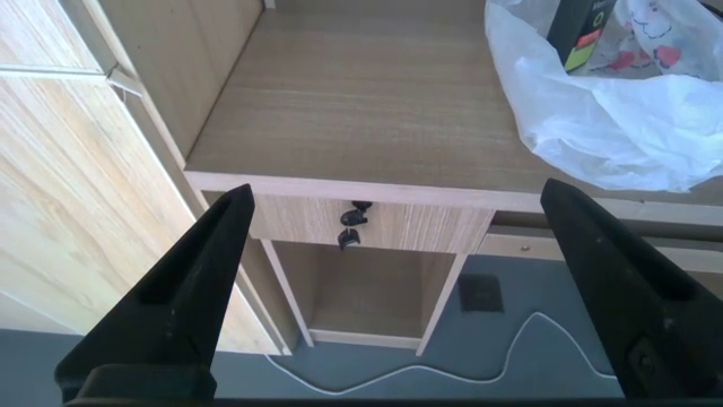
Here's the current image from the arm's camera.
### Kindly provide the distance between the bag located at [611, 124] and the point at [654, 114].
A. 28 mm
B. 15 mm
A.

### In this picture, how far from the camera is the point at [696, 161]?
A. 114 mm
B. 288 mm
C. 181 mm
B.

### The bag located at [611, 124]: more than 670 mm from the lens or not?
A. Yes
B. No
B.

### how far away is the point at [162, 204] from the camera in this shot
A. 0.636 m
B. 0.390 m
B.

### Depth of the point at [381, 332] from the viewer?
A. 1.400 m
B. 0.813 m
B.

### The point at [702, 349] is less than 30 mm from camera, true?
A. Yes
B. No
B.

